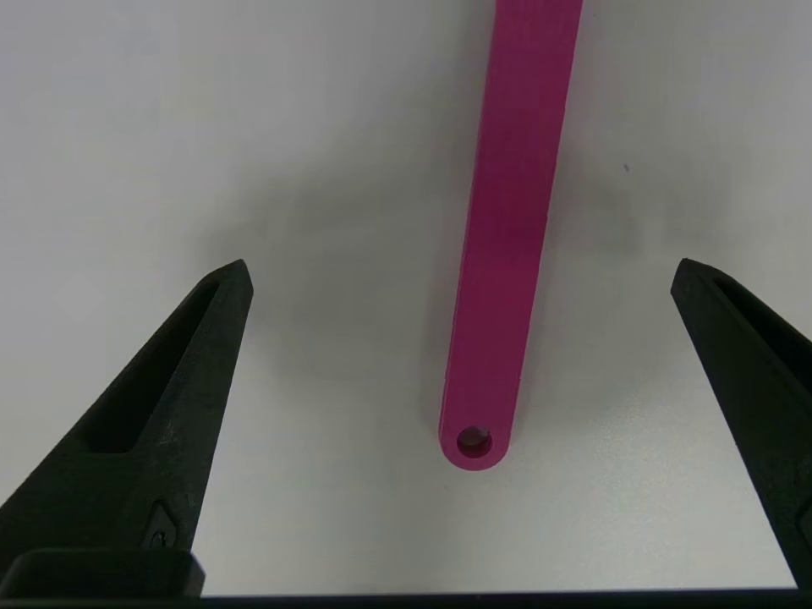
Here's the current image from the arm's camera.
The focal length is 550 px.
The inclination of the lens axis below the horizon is 77 degrees.
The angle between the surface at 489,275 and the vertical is 86 degrees.
